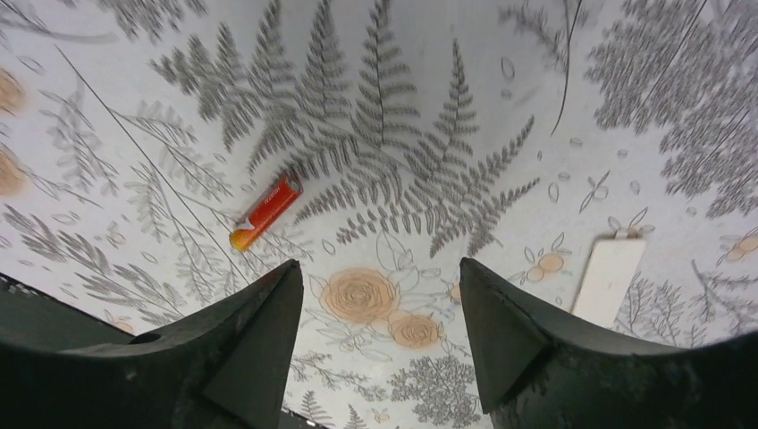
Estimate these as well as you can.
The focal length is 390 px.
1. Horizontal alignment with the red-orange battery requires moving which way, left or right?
left
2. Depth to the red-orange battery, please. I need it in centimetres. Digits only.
16.7
